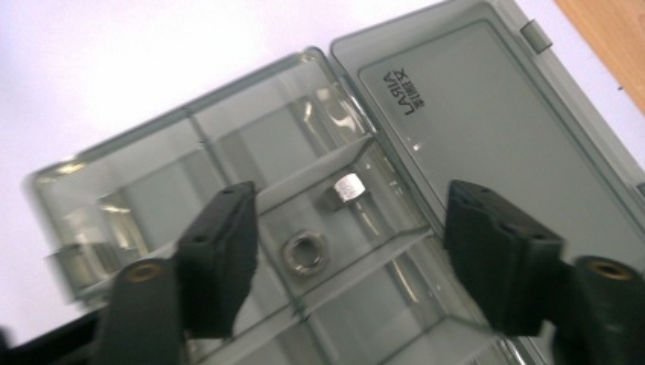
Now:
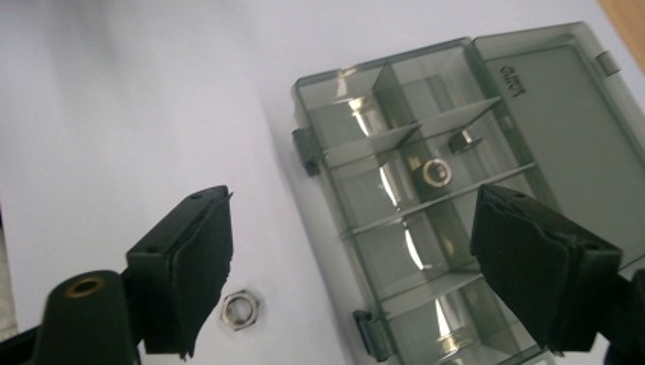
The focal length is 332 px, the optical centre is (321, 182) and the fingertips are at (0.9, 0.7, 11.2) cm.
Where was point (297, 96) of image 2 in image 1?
[38, 199]
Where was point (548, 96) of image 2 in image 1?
[459, 100]
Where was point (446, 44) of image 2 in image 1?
[282, 64]
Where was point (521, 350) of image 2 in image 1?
out of view
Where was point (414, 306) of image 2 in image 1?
out of view
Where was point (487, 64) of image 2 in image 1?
[361, 76]
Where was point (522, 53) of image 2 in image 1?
[415, 46]
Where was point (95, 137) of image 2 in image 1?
out of view
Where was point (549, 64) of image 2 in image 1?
[457, 53]
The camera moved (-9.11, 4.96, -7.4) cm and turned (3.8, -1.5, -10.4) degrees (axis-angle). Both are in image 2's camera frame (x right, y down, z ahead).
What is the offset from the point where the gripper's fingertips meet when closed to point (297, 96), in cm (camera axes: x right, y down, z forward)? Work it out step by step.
Match in image 1: (38, 199)
Lens distortion: small
Corrected for the turn = (38, 199) rotated by (-3.8, 1.5, 10.4) degrees = (52, 171)
Shift in x = 52 - 297 = -245 px
Pixels from centre = 52 - 321 = -269 px
Depth = (focal length * move right - pixels from centre * move ahead) / shift = (332 * (-9.11) - (-269) * (-7.4)) / (-245) = (-3024.52 - 1990.6) / (-245) = -5015.12 / (-245) = 20.5 cm
Right of the camera = (x - centre x) * depth / focal length = (297 - 321) * 20.5 / 332 = -1.5 cm
Down from the camera = (y - centre y) * depth / focal length = (96 - 182) * 20.5 / 332 = -5.3 cm
Offset = (right, down, depth) - fingertips = (-1.5, -5.3, 20.5) - (0.9, 0.7, 11.2) = (-2.4, -6.0, 9.3) cm
Would the fingertips close on that exact spot? no
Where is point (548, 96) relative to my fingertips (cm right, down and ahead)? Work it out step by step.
Match in image 1: (459, 100)
Lens distortion: small
Corrected for the turn = (459, 100) rotated by (-3.8, 1.5, 10.4) degrees = (478, 149)
Shift in x = 478 - 548 = -70 px
Pixels from centre = 478 - 321 = 157 px
Depth = (focal length * move right - pixels from centre * move ahead) / shift = (332 * (-9.11) - 157 * (-7.4)) / (-70) = (-3024.52 - (-1161.8)) / (-70) = -1862.72 / (-70) = 26.6 cm
Right of the camera ≈ 18.4 cm
Down from the camera ≈ -7.0 cm
Offset = (right, down, depth) - fingertips = (18.4, -7.0, 26.6) - (0.9, 0.7, 11.2) = (17.5, -7.7, 15.4) cm
Would the fingertips close on that exact spot? no
